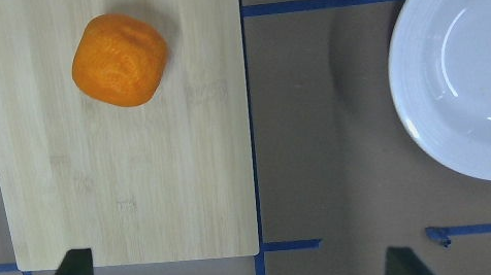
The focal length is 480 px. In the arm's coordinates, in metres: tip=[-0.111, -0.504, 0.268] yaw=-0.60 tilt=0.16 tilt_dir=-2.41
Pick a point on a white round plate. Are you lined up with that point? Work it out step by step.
White round plate: pixel (457, 46)
Spot straight below the gripper: (222, 73)
Offset right in the picture ≈ 0.206 m
Offset up in the picture ≈ 0.023 m
Picture right, in the arm's axes = (cos(yaw), sin(yaw)) = (cos(-0.60), sin(-0.60)) = (0.825, -0.565)
Picture up, in the arm's axes = (-sin(yaw), cos(yaw)) = (0.565, 0.825)
Move = offset right × picture right + offset up × picture up = 0.206 × (0.825, -0.565) + 0.023 × (0.565, 0.825) = (0.183, -0.097) m
Target = tip + move = (-0.111, -0.504) + (0.183, -0.097) = (0.072, -0.601) m
Length of the move = √(0.183² + (-0.097)²) = 0.207 m
Lined up (within 0.02 m)? 0.207 ≥ 0.02, so no
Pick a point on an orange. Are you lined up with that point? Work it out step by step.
Orange: pixel (120, 59)
Spot straight below the gripper: (222, 73)
Offset right in the picture ≈ -0.080 m
Offset up in the picture ≈ 0.027 m
Picture right, in the arm's axes = (cos(yaw), sin(yaw)) = (cos(-0.60), sin(-0.60)) = (0.825, -0.565)
Picture up, in the arm's axes = (-sin(yaw), cos(yaw)) = (0.565, 0.825)
Move = offset right × picture right + offset up × picture up = -0.080 × (0.825, -0.565) + 0.027 × (0.565, 0.825) = (-0.051, 0.067) m
Target = tip + move = (-0.111, -0.504) + (-0.051, 0.067) = (-0.162, -0.437) m
Length of the move = √((-0.051)² + 0.067²) = 0.084 m
Lined up (within 0.02 m)? 0.084 ≥ 0.02, so no
